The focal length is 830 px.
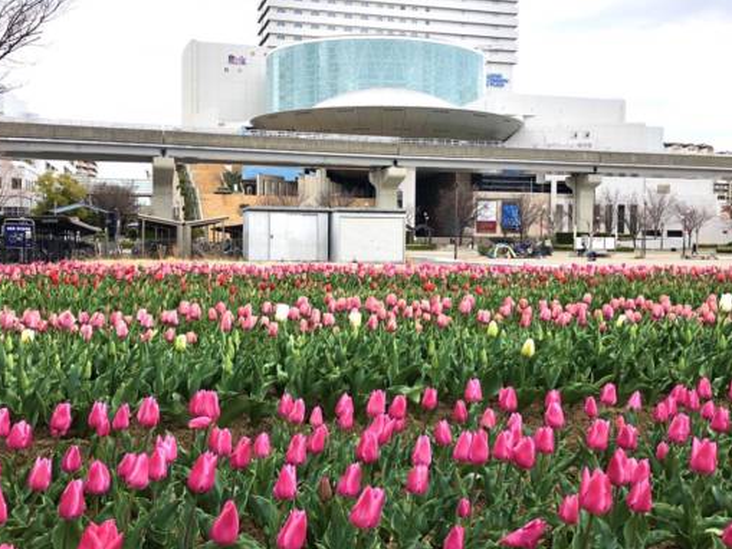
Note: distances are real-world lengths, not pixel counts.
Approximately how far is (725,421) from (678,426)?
0.31 metres

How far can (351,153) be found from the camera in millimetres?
64136

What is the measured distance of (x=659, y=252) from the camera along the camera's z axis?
71533mm

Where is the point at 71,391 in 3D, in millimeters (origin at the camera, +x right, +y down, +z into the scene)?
(-1568, 623, 4440)

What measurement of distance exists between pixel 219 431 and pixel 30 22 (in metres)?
24.5

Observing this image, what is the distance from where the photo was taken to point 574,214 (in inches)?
2856

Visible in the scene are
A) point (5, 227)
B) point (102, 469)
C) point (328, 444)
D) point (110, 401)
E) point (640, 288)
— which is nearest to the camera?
point (102, 469)

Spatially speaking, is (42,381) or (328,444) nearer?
(328,444)

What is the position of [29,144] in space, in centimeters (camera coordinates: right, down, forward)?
(-2292, -887, 5677)

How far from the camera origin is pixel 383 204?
67757 millimetres

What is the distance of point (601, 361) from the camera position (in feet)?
18.8

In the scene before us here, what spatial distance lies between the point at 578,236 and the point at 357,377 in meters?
61.4

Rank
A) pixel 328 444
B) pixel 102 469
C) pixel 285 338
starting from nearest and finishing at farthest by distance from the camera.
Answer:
1. pixel 102 469
2. pixel 328 444
3. pixel 285 338

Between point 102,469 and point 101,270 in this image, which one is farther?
point 101,270

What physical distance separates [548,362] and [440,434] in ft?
7.52

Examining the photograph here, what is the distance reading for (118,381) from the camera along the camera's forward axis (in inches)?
190

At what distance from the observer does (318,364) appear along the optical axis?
531 cm

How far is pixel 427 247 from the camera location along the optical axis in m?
64.4

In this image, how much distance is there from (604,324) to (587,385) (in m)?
2.21

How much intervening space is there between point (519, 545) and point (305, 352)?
3220 mm

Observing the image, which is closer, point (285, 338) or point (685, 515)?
point (685, 515)

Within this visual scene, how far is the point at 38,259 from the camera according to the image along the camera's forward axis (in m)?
28.7

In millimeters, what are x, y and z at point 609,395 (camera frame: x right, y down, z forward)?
(1128, 564, 3838)
